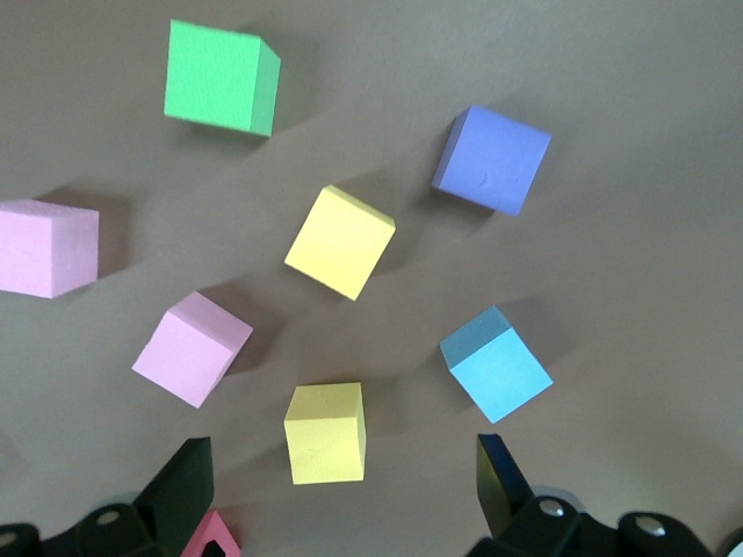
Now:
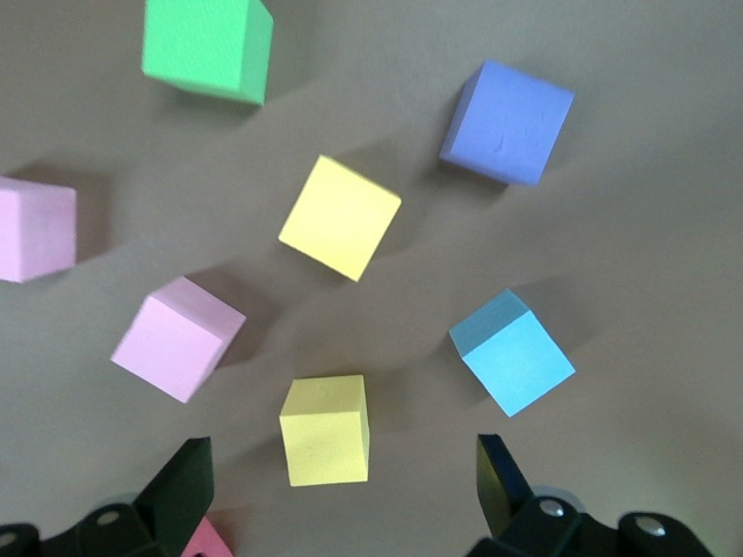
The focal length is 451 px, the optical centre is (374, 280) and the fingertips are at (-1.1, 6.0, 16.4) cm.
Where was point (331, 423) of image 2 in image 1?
[330, 427]
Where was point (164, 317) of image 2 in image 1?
[179, 330]
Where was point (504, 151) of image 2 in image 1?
[488, 185]
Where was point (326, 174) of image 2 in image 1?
[328, 204]
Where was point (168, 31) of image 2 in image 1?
[188, 79]
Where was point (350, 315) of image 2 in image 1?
[348, 328]
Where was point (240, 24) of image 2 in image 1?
[252, 72]
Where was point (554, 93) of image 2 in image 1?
[533, 135]
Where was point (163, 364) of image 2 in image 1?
[179, 373]
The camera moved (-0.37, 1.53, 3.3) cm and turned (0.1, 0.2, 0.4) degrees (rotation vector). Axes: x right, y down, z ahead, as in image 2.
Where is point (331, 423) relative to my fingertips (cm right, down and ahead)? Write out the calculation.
In image 1: (330, 427)
Lens distortion: small
Without the rotation = (330, 427) rotated by (-0.1, -0.2, -0.4) degrees = (329, 428)
Parallax in y = 428 - 423 = 5 px, too small to triangulate
Depth by eye ≈ 32.9 cm
Right of the camera = (x - centre x) × depth / focal length = (331 - 374) × 32.9 / 451 = -3.1 cm
Down from the camera = (y - centre y) × depth / focal length = (423 - 280) × 32.9 / 451 = 10.4 cm
Offset = (right, down, depth) - fingertips = (-3.1, 10.4, 32.9) - (-1.1, 6.0, 16.4) = (-2.0, 4.4, 16.5) cm
Between the fingers? no
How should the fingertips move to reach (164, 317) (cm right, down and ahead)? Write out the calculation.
In image 1: (179, 330)
Lens distortion: small, but the point shifts too little to triangulate reliably
Depth by eye ≈ 31.4 cm
Right of the camera = (x - centre x) × depth / focal length = (164 - 374) × 31.4 / 451 = -14.6 cm
Down from the camera = (y - centre y) × depth / focal length = (317 - 280) × 31.4 / 451 = 2.6 cm
Offset = (right, down, depth) - fingertips = (-14.6, 2.6, 31.4) - (-1.1, 6.0, 16.4) = (-13.5, -3.4, 15.0) cm
Between the fingers? no
